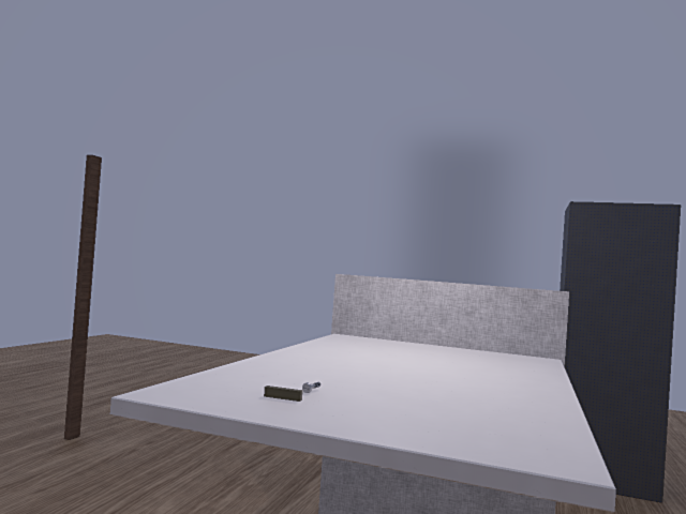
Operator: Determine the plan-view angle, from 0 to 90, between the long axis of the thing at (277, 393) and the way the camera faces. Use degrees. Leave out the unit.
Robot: 76
